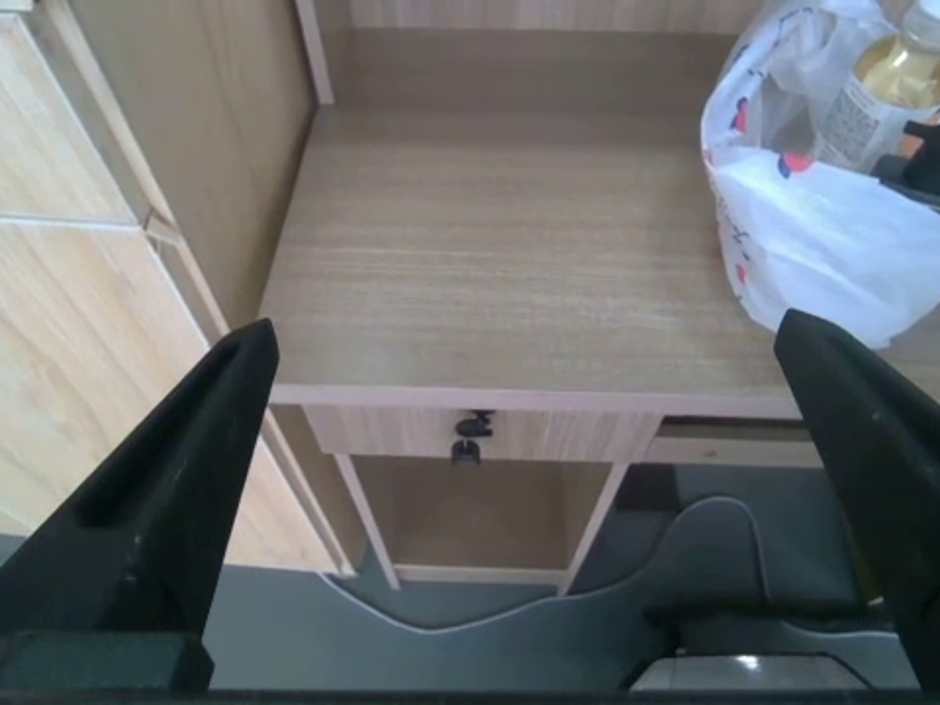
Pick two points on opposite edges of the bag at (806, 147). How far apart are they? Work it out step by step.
True size ≈ 26.2 cm
Edge pixels: (741, 39), (912, 324)
Size in the image = √((912 - 741)² + (324 - 39)²) = 332 px
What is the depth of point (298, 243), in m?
0.54
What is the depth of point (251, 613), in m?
1.06
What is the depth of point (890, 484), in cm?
9.5
